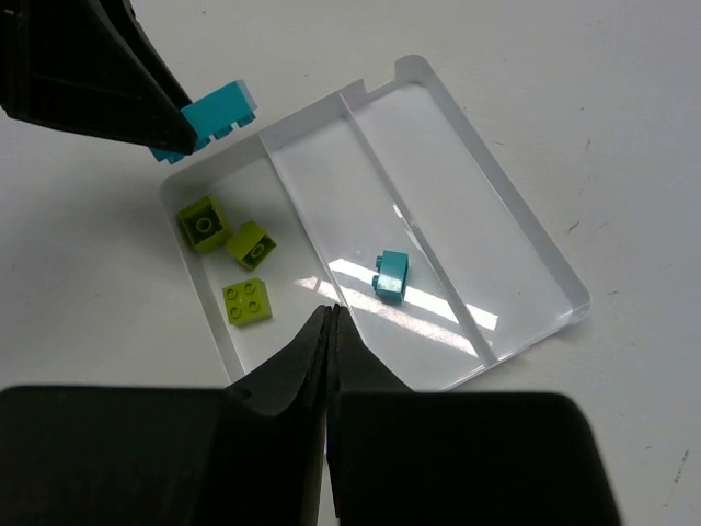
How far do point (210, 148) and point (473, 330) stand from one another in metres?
0.300

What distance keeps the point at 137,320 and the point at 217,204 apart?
0.416 feet

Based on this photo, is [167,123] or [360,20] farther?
[360,20]

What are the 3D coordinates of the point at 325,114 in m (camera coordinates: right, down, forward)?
(-0.023, -0.143, 0.394)

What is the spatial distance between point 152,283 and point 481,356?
0.966 feet

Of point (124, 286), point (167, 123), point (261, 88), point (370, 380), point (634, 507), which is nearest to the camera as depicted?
point (370, 380)

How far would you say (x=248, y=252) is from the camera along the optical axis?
35.0cm

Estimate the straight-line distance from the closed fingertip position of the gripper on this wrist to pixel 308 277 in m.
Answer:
0.222

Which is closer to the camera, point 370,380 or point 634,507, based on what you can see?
point 370,380

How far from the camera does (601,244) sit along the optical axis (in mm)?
343

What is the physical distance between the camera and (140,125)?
0.231 m

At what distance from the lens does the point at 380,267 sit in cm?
33.0

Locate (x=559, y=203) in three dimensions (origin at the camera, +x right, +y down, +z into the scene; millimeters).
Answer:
(174, -55, 357)

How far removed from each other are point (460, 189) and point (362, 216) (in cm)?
8.8

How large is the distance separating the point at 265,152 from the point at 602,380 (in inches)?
13.40

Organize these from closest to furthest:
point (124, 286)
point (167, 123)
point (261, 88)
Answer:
point (167, 123), point (124, 286), point (261, 88)

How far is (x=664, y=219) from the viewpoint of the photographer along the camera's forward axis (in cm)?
34.2

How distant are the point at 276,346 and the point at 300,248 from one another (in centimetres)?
8.7

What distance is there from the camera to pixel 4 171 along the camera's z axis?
1.482ft

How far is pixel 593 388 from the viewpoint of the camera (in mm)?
317

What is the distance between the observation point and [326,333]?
0.382 feet

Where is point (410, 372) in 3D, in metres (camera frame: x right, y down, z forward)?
(0.046, 0.080, 0.337)

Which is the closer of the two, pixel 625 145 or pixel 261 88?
pixel 625 145

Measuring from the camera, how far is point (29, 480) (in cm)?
3.0

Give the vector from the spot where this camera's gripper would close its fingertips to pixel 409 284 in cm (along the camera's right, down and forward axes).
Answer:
(5.4, -0.4, 20.6)

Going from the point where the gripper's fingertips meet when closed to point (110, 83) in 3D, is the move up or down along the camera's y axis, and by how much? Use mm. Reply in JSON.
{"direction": "up", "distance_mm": 112}

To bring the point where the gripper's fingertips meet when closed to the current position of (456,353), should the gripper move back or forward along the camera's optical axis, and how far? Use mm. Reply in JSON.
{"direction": "forward", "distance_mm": 186}
